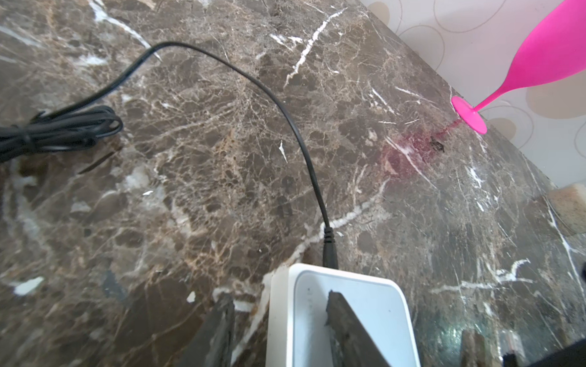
Q: In this image, is point <540, 130> over 100cm away from the camera?
A: Nope
Q: Could you check which is nearer to the camera, point <199, 11> or point <83, 149>?
A: Point <83, 149>
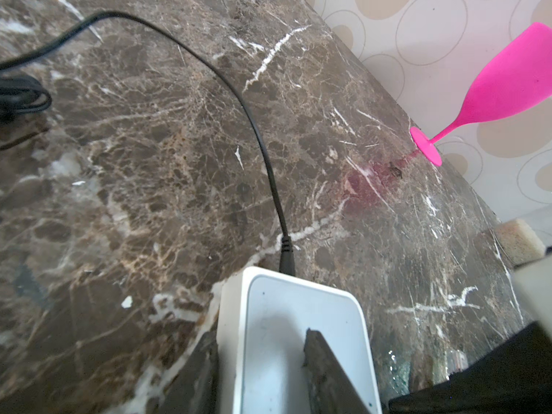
Q: In this image, is point <112, 155> over 7cm away from the camera?
A: Yep
Q: Could you check which is nearer to the camera, point <353, 180> or point <498, 231>?
A: Point <353, 180>
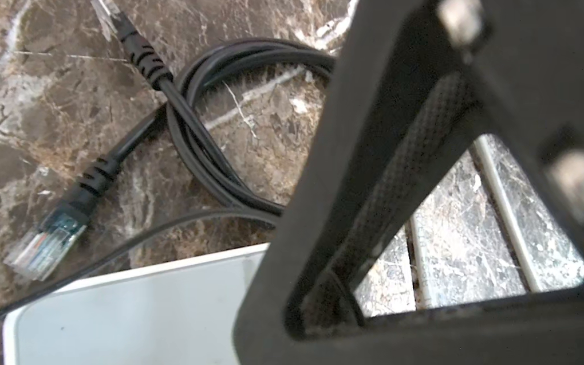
Q: In this image, is point <35, 285> over 21cm away from the camera?
A: Nope
Q: Could you check which is nearer to the camera, point <307, 41> or point <55, 85>?
A: Point <55, 85>
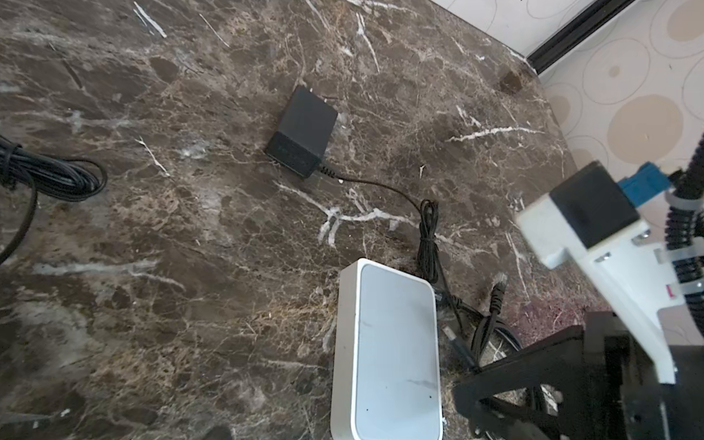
Q: In this image, is point <353, 352> over 14cm away from the camera?
A: Yep
Q: Could you check which is nearer to the camera, point <197, 311> or point <472, 109>?
A: Point <197, 311>
